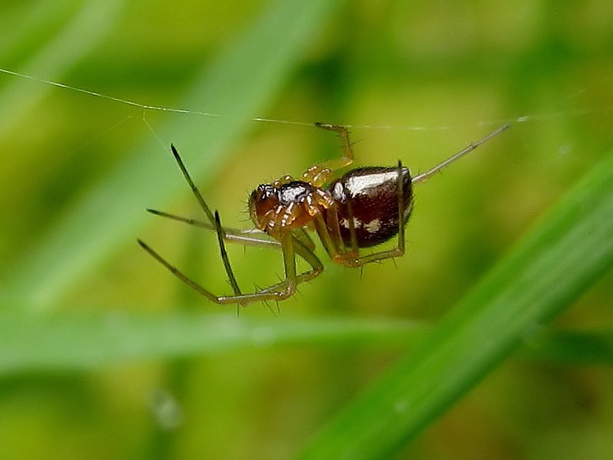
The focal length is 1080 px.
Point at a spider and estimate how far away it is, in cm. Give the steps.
Location: (319, 211)
Edges: (162, 264), (506, 126)
Span in the image = √((506 - 162)² + (264 - 126)²) = 371 px
Physical span ≈ 1.2 cm
Depth = focal length · physical span / span in the image = 1080 · 1.2 / 371 = 3.5 cm
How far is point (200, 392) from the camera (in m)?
0.041
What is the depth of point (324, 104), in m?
0.041
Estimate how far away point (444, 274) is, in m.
0.041
